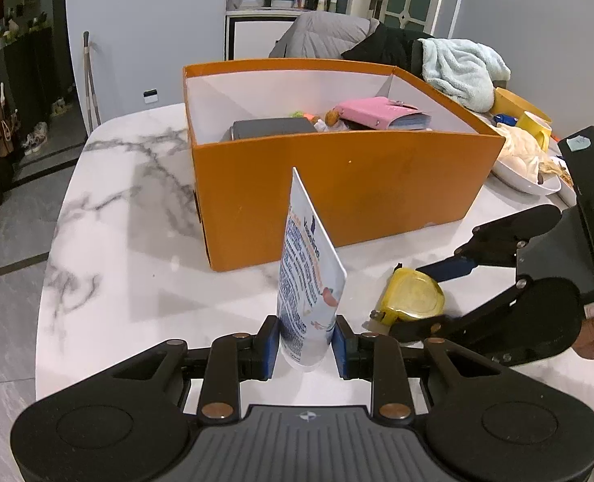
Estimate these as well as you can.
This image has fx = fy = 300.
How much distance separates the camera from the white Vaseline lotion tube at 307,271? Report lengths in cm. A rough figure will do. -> 10cm
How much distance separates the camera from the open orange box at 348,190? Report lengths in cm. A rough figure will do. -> 22cm
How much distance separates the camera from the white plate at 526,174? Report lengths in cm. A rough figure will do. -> 37cm
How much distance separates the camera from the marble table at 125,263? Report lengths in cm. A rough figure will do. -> 24cm
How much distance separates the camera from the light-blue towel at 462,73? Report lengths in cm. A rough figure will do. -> 64cm
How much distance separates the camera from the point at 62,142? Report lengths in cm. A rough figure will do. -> 177cm
